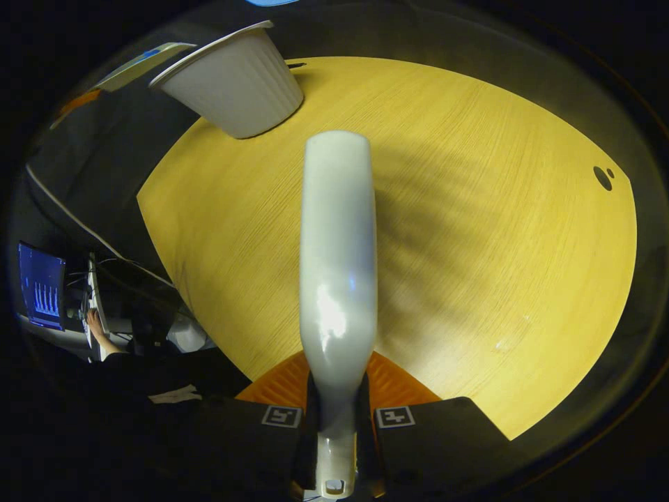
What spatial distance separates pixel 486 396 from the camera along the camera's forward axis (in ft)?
0.42

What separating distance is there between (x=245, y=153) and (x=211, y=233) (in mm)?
136

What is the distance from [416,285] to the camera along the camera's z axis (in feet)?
0.57

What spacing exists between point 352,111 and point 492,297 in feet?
0.92

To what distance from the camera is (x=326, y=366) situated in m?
0.08

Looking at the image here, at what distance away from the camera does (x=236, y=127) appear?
23.9cm

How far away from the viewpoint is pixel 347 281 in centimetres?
8.7

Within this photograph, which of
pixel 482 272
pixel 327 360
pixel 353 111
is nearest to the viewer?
pixel 327 360

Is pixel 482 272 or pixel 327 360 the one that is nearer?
pixel 327 360

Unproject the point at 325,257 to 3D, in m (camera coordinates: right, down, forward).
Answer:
(-0.003, 0.003, 0.088)

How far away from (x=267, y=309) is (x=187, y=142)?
436 mm

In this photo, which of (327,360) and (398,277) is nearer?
(327,360)

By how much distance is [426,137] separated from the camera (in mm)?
196

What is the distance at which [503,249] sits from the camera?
0.512ft

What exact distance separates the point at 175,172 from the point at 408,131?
0.41 metres

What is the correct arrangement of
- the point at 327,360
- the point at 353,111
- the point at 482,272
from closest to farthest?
1. the point at 327,360
2. the point at 482,272
3. the point at 353,111

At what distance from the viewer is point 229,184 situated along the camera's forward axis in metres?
0.26

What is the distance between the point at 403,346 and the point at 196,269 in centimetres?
26.9

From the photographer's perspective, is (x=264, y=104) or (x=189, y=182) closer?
(x=264, y=104)

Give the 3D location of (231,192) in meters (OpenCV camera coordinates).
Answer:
(-0.135, -0.088, 0.260)

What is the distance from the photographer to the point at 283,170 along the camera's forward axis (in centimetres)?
24.0

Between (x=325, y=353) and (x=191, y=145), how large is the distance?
47.6 cm

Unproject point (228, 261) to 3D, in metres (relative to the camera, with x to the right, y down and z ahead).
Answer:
(-0.125, 0.014, 0.240)
